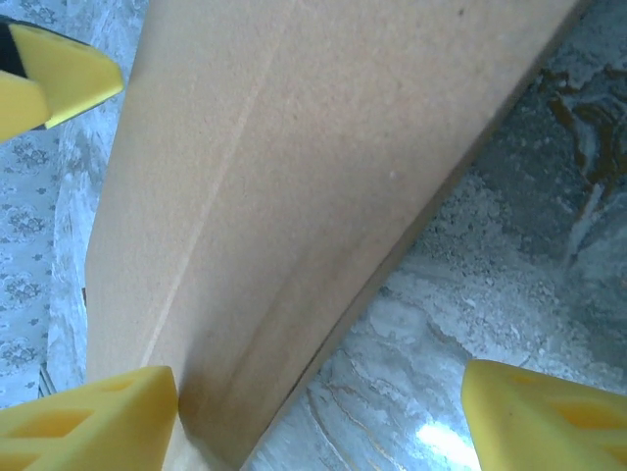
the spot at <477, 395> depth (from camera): 8.6 centimeters
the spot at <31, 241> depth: 65.6 centimeters
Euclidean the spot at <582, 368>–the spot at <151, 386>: 10.8 centimeters
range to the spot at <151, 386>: 8.1 centimeters
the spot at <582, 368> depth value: 10.0 centimeters
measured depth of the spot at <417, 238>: 13.7 centimeters
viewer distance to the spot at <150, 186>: 17.2 centimeters
